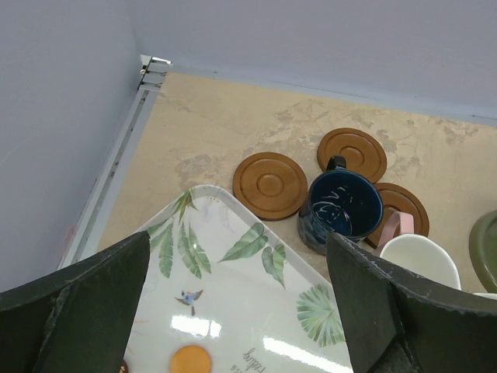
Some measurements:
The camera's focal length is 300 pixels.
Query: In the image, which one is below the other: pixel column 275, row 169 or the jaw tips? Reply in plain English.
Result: The jaw tips appear below pixel column 275, row 169 in the image.
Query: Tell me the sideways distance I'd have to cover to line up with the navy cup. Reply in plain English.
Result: Maybe 13.1 centimetres to the right.
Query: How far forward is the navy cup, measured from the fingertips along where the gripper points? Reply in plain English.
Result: 17.2 centimetres.
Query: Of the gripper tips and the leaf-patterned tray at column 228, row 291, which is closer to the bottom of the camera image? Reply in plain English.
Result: The leaf-patterned tray at column 228, row 291 is closer to the bottom edge than the gripper tips.
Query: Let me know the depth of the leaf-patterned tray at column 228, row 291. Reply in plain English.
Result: About 37.1 centimetres.
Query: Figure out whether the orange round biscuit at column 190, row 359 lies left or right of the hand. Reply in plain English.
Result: Going by the photo, left.
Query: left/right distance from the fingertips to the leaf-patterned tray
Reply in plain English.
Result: It comes to 2.2 centimetres to the left.
